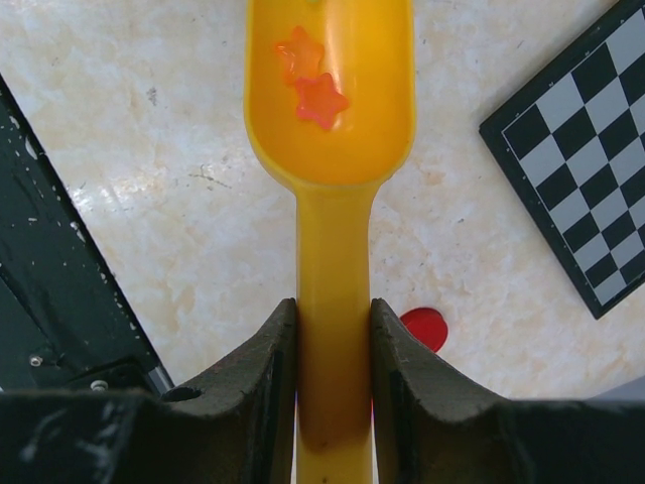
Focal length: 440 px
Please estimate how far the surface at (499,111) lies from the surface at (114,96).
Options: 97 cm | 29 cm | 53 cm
29 cm
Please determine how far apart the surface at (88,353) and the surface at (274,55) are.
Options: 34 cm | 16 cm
34 cm
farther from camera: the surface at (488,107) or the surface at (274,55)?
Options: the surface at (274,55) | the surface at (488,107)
the surface at (488,107)
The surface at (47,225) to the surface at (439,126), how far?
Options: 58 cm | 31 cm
31 cm
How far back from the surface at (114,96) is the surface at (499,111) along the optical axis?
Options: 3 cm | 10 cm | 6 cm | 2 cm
6 cm
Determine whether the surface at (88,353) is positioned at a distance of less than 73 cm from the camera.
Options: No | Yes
Yes
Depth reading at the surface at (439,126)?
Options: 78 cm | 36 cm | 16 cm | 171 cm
36 cm
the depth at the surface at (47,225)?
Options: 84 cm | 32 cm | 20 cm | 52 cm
32 cm
